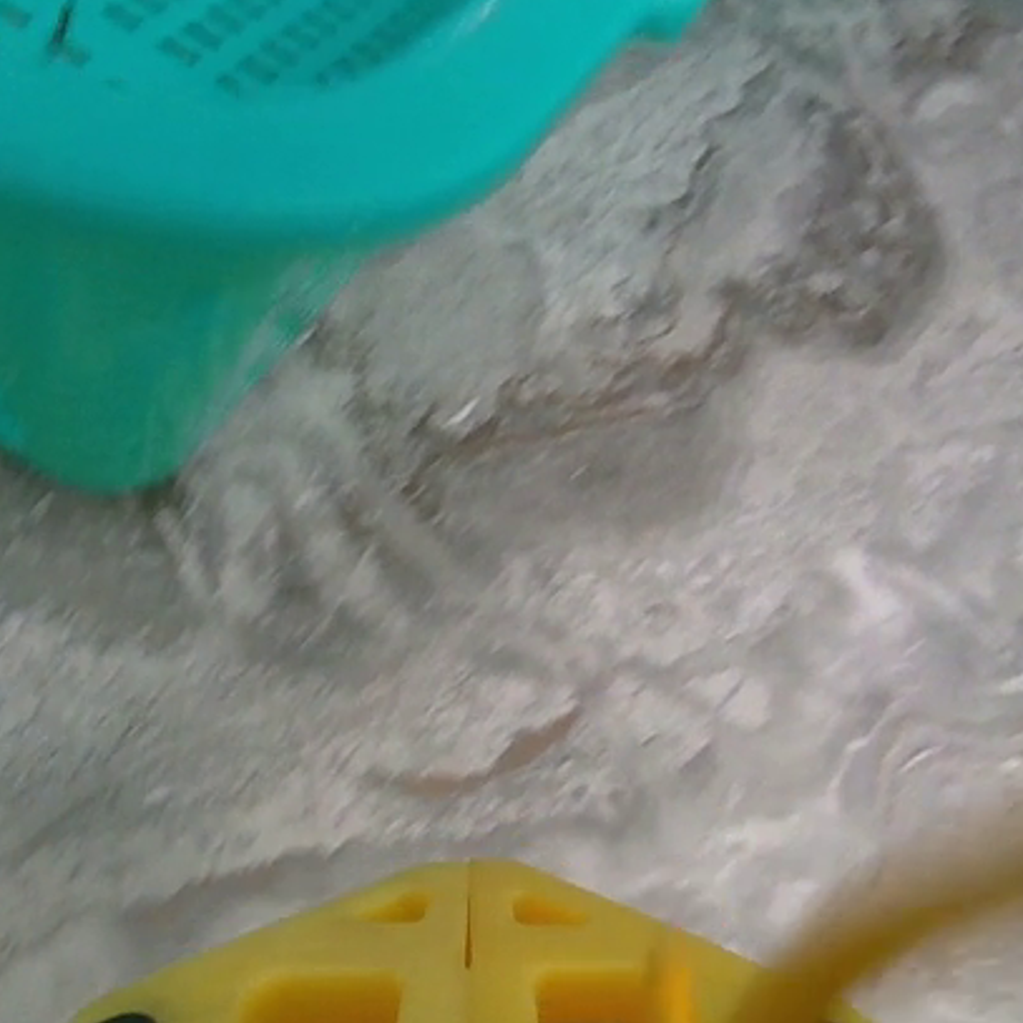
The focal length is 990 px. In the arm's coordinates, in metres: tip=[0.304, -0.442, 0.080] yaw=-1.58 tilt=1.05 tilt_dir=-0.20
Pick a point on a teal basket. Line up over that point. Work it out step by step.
Teal basket: at (64, 179)
Spot straight below the gripper: (342, 1005)
Gap right in the image ≈ -0.042 m
Gap up in the image ≈ 0.030 m
Image right, in the arm's axes = (cos(yaw), sin(yaw)) = (cos(-1.58), sin(-1.58)) = (-0.009, -1.000)
Image up, in the arm's axes = (-sin(yaw), cos(yaw)) = (1.000, -0.009)
Move = gap right × image right + gap up × image up = -0.042 × (-0.009, -1.000) + 0.030 × (1.000, -0.009) = (0.030, 0.042) m
Goal = tip + move = (0.304, -0.442) + (0.030, 0.042) = (0.334, -0.400) m
Length of the move = √(0.030² + 0.042²) = 0.052 m
Lined up before moving (within 0.02 m)? 0.052 ≥ 0.02, so no
